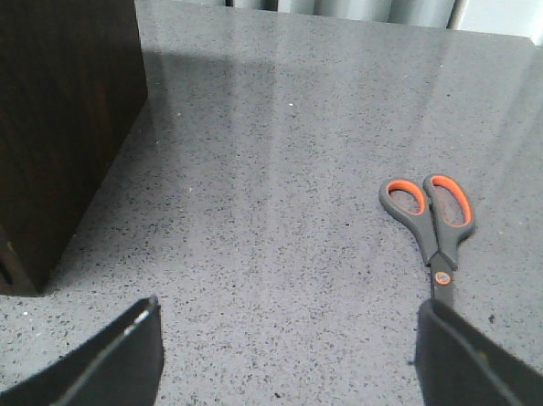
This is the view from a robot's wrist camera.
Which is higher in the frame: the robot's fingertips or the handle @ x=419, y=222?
the handle @ x=419, y=222
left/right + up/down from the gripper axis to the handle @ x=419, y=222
right: 10.3 centimetres, down: 6.8 centimetres
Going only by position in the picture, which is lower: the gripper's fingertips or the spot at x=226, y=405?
the spot at x=226, y=405
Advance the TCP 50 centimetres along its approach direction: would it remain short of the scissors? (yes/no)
no
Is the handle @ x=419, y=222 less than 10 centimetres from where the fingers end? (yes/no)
no
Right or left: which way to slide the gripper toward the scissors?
right
